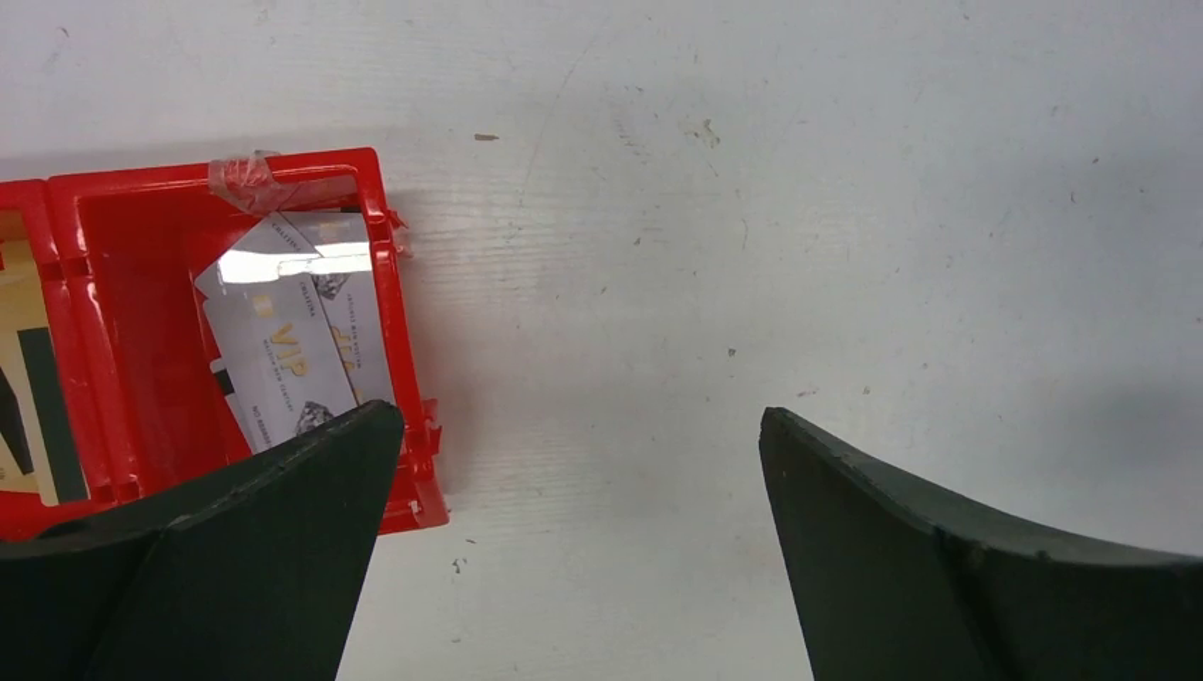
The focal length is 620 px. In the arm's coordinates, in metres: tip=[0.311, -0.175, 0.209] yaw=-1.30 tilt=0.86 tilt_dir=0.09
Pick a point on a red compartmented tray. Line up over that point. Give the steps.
Red compartmented tray: at (126, 227)
Where the gripper would land: (520, 361)
Gap right in the image: about -0.168 m
Gap up in the image: about 0.061 m
Image right, in the arm's axes = (cos(yaw), sin(yaw)) = (cos(-1.30), sin(-1.30)) = (0.267, -0.964)
Image up, in the arm's axes = (-sin(yaw), cos(yaw)) = (0.964, 0.267)
Move = gap right * image right + gap up * image up = -0.168 * (0.267, -0.964) + 0.061 * (0.964, 0.267) = (0.014, 0.178) m
Goal = tip + move = (0.311, -0.175) + (0.014, 0.178) = (0.325, 0.003) m
Distance to move = sqrt(0.014^2 + 0.178^2) = 0.179 m
Lined up already (within 0.02 m)? 0.179 >= 0.02, so no
